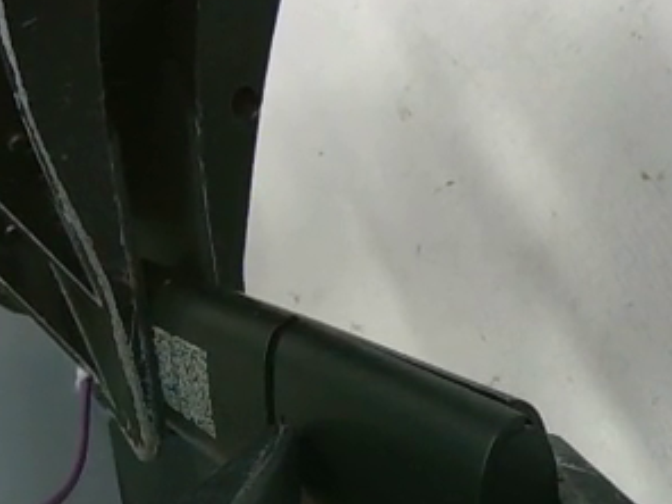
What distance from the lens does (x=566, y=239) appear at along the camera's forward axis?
13.40 inches

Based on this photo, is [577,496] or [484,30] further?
[484,30]

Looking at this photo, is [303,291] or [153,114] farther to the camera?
[303,291]

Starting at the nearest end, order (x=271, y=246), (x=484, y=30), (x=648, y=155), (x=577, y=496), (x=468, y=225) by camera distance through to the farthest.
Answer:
(x=577, y=496) < (x=648, y=155) < (x=468, y=225) < (x=484, y=30) < (x=271, y=246)

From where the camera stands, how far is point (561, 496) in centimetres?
11.6

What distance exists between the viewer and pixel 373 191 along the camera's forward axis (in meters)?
0.434

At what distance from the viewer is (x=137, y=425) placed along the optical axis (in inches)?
8.35

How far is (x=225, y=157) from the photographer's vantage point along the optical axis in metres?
0.218

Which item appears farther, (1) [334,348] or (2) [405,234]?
(2) [405,234]

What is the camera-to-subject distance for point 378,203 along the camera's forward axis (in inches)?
16.96

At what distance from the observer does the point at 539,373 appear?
333 mm

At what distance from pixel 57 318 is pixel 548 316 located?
0.183 meters

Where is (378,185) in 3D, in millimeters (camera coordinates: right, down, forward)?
(21, -31, 434)

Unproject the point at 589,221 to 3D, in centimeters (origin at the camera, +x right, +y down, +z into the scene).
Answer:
(9.6, -1.2, 33.5)

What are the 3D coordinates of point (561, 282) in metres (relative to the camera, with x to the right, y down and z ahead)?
(0.087, 0.012, 0.337)

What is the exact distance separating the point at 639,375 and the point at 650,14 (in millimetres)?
140

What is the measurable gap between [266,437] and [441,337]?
240 mm

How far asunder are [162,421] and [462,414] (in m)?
0.109

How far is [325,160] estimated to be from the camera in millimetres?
470

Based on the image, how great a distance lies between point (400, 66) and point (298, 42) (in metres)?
0.095

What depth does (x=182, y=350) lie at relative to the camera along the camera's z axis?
0.194 metres

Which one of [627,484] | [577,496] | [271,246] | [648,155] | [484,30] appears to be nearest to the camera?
[577,496]

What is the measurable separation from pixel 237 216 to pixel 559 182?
0.570ft
